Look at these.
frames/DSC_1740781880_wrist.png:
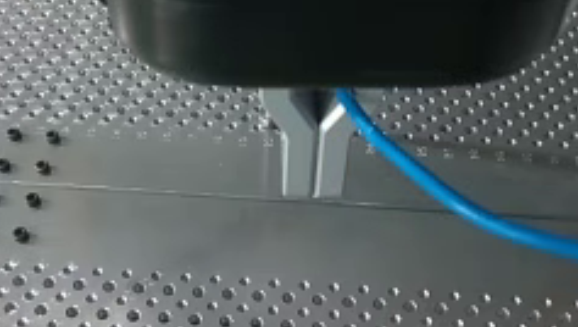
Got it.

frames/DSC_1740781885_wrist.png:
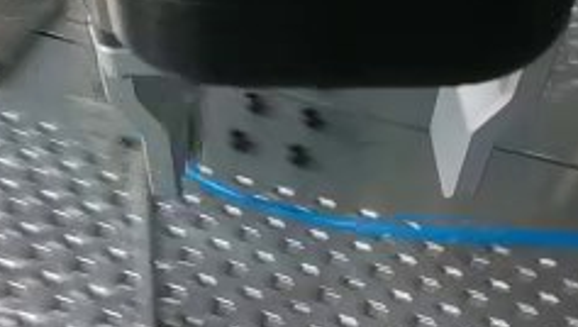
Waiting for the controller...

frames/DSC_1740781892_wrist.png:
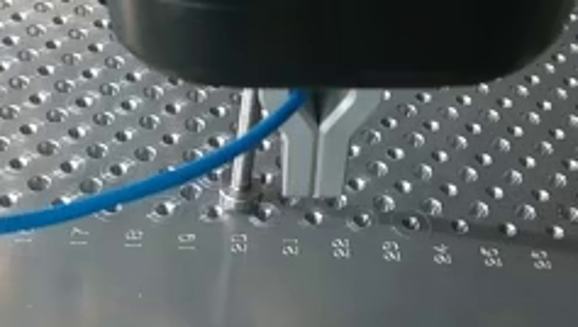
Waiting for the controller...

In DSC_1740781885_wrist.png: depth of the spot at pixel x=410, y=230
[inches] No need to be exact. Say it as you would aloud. Thirteen inches.
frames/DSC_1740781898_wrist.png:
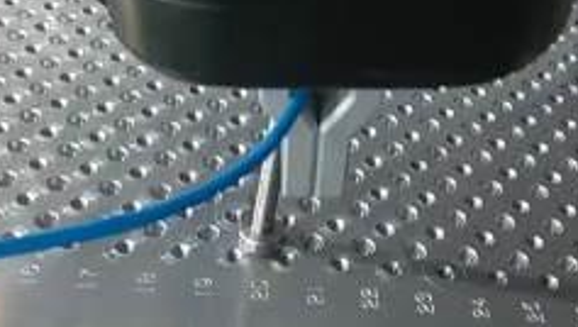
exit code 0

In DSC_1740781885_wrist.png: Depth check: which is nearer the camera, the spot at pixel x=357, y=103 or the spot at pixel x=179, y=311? The spot at pixel x=179, y=311.
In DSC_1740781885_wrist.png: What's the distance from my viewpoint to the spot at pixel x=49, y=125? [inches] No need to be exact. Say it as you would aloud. Fourteen inches.
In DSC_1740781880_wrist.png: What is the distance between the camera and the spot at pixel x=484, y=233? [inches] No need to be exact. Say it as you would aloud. Twenty-one inches.
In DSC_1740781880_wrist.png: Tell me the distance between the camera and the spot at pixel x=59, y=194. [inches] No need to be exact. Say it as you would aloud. Twenty-one inches.
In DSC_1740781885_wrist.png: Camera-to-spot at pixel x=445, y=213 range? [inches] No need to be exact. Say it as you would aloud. Fourteen inches.
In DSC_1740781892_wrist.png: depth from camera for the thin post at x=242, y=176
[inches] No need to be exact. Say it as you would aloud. Eleven inches.
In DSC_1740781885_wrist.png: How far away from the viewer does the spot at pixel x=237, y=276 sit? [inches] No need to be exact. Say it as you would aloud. Twelve inches.
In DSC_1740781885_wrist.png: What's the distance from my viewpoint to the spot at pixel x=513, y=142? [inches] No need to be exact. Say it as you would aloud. Fifteen inches.
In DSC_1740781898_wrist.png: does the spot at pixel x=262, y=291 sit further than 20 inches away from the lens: No.
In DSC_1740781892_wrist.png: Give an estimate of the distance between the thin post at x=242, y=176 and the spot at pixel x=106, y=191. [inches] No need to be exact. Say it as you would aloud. Two inches.
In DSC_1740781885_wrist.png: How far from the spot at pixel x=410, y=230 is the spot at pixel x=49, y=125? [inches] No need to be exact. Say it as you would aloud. Seven inches.
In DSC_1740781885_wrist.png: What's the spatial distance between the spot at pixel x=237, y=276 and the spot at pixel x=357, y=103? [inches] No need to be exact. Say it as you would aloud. Five inches.
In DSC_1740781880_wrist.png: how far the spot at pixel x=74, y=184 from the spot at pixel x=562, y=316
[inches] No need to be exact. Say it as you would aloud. Fourteen inches.
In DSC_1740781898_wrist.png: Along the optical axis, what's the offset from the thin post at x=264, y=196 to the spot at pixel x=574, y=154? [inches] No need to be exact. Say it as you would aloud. Three inches.
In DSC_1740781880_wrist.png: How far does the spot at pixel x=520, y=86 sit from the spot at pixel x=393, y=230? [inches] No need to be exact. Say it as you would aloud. Eight inches.
